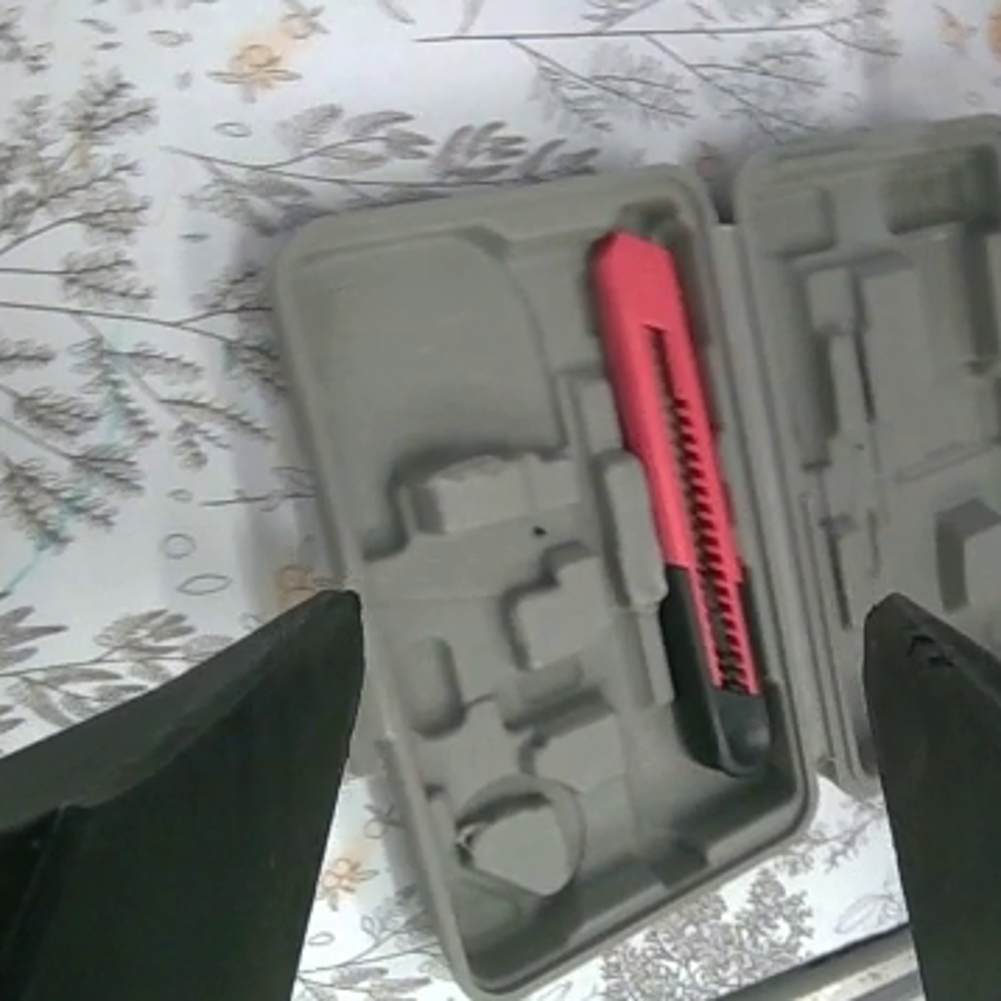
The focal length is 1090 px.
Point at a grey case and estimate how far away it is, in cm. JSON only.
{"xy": [862, 311], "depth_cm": 33.7}
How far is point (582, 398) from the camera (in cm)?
29.6
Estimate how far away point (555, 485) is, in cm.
28.5
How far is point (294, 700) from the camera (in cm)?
11.9
